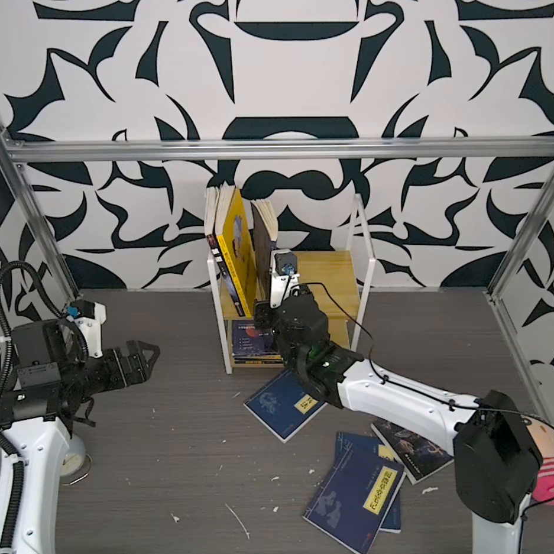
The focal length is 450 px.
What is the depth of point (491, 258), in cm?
120.9
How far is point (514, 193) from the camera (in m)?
1.058
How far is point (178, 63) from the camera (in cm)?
84.7
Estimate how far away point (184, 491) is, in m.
0.886
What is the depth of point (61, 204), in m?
1.078
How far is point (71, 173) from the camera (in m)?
1.024
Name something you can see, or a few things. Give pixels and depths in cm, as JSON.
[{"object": "blue book underneath tilted", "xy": [372, 446], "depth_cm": 93.7}]
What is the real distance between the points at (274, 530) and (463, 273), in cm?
85.7
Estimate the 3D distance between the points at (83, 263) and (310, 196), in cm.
63.8
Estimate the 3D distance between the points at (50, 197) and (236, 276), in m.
0.552
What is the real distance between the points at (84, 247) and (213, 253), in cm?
55.5
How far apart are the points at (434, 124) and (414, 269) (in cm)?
40.3
